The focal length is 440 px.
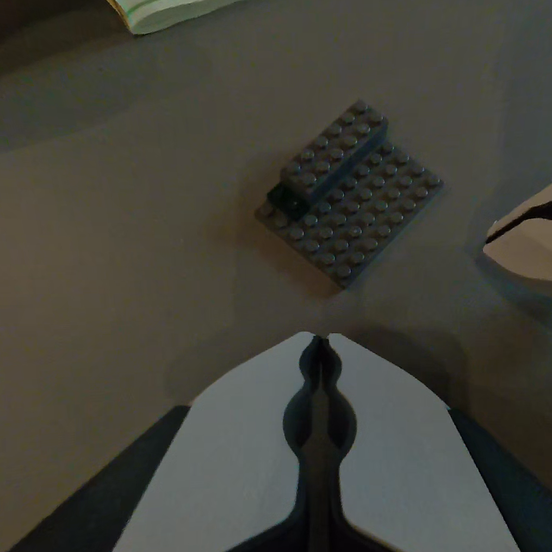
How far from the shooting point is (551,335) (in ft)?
0.514

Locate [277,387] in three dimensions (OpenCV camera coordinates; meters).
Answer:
(0.001, 0.027, 0.098)

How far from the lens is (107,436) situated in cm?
15.2

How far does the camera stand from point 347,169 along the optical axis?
189mm

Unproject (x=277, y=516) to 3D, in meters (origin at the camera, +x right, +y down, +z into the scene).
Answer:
(0.000, 0.039, 0.065)

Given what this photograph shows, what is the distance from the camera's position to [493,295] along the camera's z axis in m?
0.166

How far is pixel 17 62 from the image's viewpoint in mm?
234

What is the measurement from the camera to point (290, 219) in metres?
0.183

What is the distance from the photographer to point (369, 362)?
0.107 meters

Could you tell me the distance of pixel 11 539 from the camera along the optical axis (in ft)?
0.453

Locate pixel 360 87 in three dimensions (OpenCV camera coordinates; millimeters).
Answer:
(40, -81, 218)

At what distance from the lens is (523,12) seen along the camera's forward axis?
0.234 meters
